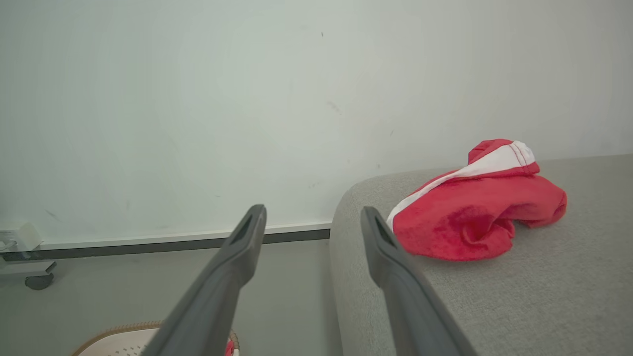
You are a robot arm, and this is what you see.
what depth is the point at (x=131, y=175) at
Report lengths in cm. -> The depth of the point at (x=131, y=175) is 68.7 cm.
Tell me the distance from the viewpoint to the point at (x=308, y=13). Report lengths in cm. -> In camera coordinates, the point at (x=308, y=13) has a depth of 52.2 cm.
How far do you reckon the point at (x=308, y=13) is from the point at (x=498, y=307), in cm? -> The real-world distance between the point at (x=308, y=13) and the point at (x=498, y=307) is approximately 62.0 cm.
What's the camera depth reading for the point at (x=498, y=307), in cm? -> From the viewpoint of this photo, the point at (x=498, y=307) is 20.6 cm away.
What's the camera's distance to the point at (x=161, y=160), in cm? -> Relative to the camera, the point at (x=161, y=160) sits at a depth of 67.0 cm.
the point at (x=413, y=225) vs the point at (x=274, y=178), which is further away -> From the camera's viewpoint, the farther of the point at (x=413, y=225) and the point at (x=274, y=178) is the point at (x=274, y=178).
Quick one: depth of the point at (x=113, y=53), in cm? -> By my estimate, the point at (x=113, y=53) is 53.9 cm from the camera.
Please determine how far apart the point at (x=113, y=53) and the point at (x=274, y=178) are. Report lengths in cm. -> distance from the point at (x=113, y=53) to the point at (x=274, y=178) is roughly 48.3 cm
